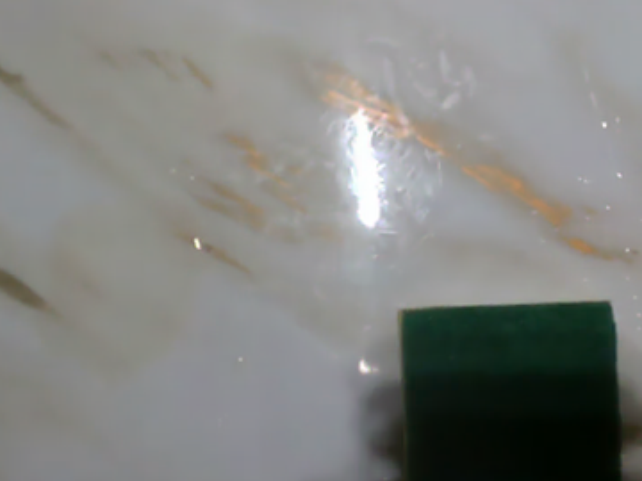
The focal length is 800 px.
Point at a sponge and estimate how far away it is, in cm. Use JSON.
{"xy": [512, 424], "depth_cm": 26.5}
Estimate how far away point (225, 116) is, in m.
0.292
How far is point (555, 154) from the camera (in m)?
0.291
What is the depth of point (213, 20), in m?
0.290
